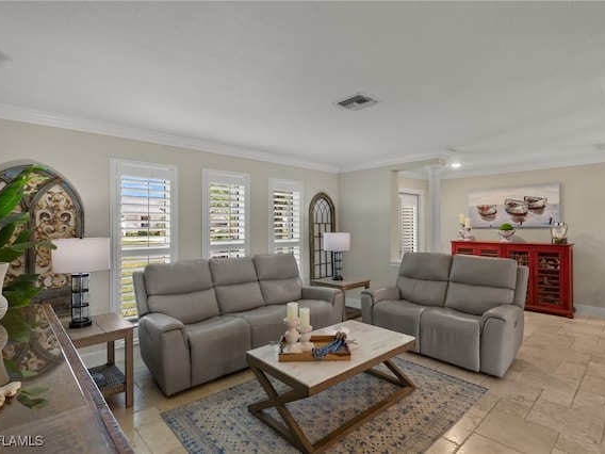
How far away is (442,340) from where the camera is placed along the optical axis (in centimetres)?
327

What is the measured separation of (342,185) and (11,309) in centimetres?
479

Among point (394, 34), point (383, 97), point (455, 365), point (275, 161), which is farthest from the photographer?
point (275, 161)

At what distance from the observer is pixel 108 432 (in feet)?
2.38

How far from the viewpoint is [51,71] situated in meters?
2.35

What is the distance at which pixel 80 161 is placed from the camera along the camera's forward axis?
3380 millimetres

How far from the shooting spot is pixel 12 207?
7.02ft

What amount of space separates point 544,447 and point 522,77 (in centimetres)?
246

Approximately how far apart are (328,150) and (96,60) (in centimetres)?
303

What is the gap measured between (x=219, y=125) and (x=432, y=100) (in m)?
2.10

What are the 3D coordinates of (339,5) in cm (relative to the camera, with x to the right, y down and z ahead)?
(18, -106, 160)

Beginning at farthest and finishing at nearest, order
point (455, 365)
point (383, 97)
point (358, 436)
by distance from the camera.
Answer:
point (455, 365) > point (383, 97) > point (358, 436)

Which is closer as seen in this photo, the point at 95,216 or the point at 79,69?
the point at 79,69

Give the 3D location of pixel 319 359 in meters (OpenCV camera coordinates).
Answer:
(0.12, 0.90, 2.28)

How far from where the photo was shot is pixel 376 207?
5.42 meters

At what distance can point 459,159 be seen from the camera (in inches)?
206

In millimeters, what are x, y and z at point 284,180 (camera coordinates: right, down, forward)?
(-262, -707, 5114)

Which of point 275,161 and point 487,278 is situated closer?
point 487,278

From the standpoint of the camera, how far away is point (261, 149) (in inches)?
183

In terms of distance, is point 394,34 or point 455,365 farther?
point 455,365

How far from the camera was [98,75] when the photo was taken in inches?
93.9

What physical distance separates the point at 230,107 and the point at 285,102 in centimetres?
51

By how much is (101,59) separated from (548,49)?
2.75 metres
